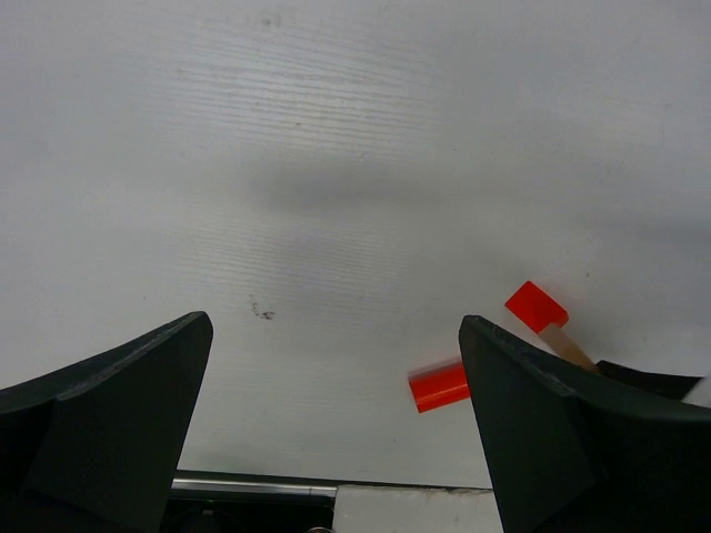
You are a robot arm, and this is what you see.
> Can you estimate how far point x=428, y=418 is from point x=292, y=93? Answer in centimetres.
approximately 25.4 centimetres
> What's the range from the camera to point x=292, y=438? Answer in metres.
approximately 0.335 metres
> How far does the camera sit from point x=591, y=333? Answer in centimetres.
approximately 32.8 centimetres
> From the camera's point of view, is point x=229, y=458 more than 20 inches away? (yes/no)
no
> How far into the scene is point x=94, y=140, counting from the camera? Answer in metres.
approximately 0.265 metres
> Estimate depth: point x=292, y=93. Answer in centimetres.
approximately 26.6 centimetres
